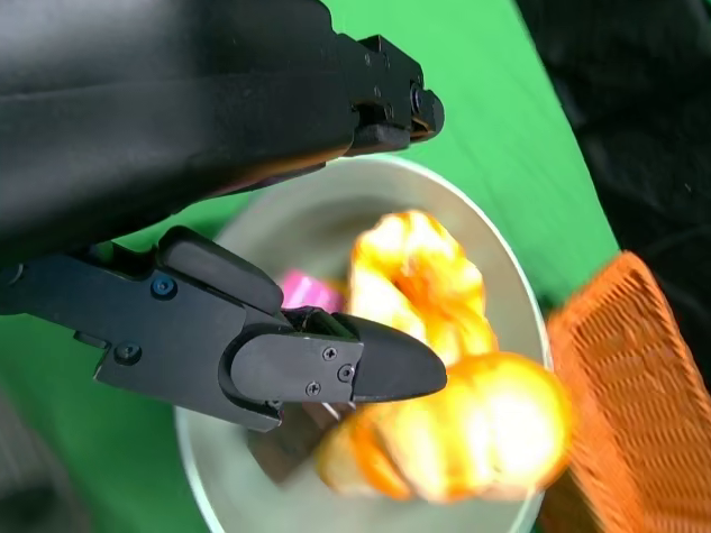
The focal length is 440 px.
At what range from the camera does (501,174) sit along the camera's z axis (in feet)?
1.36

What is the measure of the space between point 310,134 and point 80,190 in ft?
0.15

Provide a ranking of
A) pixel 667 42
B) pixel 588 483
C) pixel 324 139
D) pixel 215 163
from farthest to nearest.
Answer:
pixel 667 42 → pixel 588 483 → pixel 324 139 → pixel 215 163

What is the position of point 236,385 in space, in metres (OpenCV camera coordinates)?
(-0.029, 0.029, 0.108)

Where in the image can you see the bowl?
[290,211]

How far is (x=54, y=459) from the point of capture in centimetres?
19.8

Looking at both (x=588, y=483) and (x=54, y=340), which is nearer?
(x=54, y=340)

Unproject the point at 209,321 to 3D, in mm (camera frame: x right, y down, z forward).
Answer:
(-34, 13, 103)

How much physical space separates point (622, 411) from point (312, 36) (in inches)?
17.30

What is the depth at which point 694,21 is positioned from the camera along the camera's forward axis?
664 mm

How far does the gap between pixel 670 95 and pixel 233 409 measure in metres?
0.87

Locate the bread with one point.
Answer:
(446,437)

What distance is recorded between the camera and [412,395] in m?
0.14

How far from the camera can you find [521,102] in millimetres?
459

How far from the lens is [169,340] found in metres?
0.10

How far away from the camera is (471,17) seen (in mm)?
439

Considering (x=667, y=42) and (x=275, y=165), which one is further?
(x=667, y=42)

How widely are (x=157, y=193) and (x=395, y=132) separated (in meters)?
0.09

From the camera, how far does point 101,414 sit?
21.1 cm
